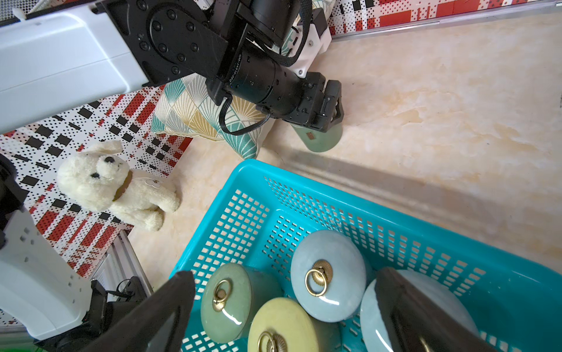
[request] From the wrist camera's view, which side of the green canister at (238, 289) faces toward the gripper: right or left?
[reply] Right
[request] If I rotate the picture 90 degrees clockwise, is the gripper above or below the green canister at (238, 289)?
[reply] Below
